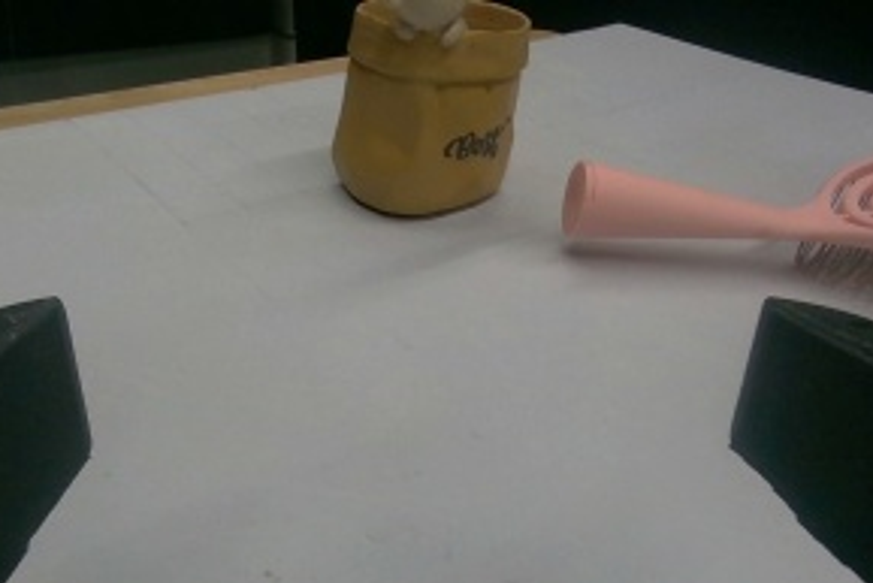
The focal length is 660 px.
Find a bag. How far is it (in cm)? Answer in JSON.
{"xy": [430, 104], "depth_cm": 26.5}
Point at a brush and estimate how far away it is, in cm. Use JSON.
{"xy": [717, 215], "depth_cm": 26.2}
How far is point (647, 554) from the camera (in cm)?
16.4
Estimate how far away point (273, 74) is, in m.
0.48
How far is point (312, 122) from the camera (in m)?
0.39
